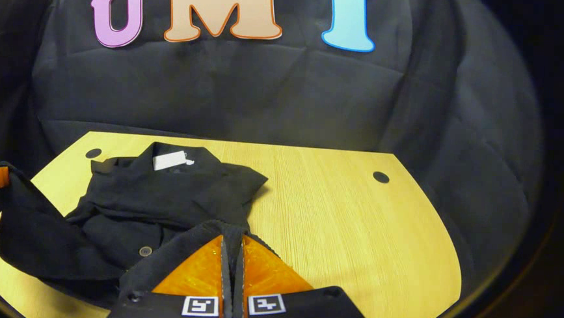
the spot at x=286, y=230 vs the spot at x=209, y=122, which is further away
the spot at x=209, y=122
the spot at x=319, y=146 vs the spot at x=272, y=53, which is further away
the spot at x=319, y=146
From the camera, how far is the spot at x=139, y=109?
0.597 meters
